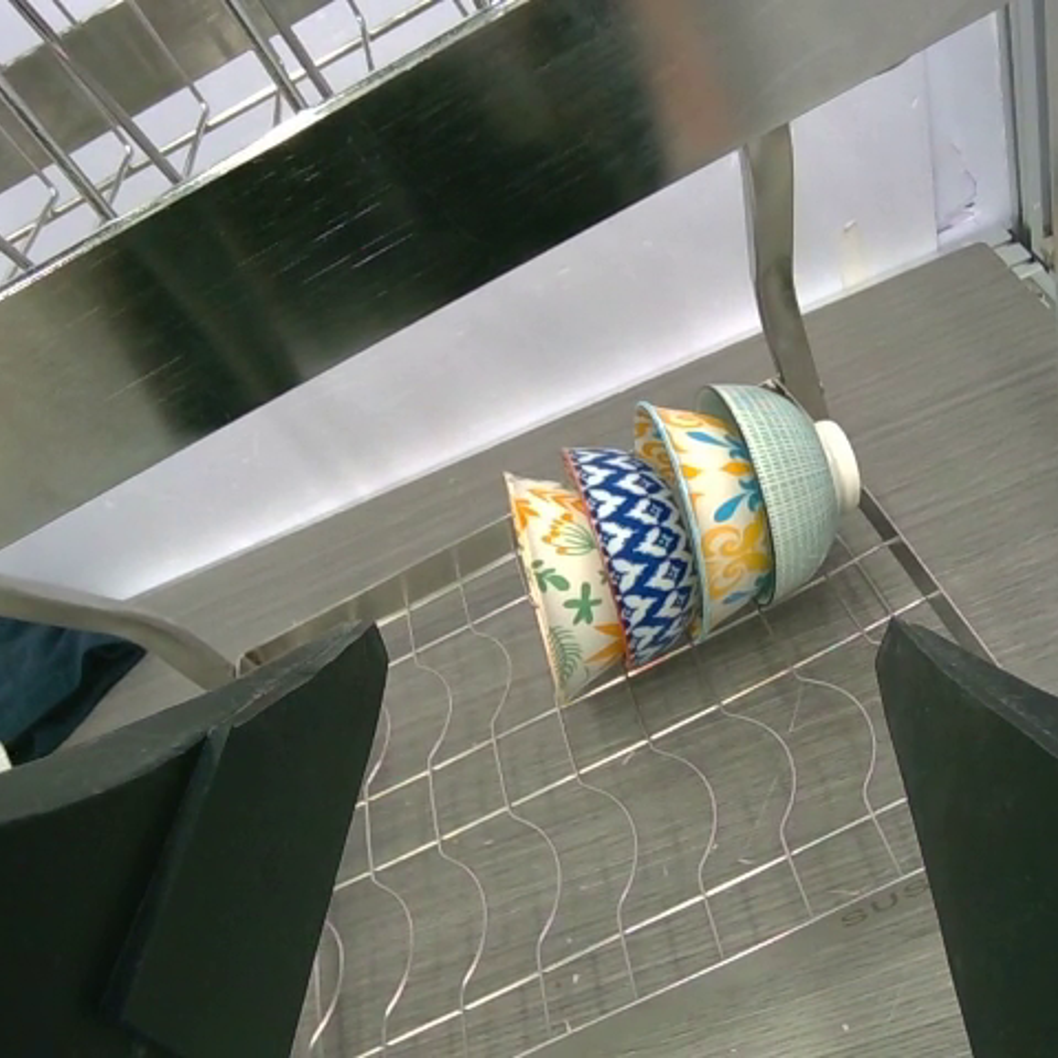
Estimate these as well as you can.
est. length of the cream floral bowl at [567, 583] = 3.8 in.
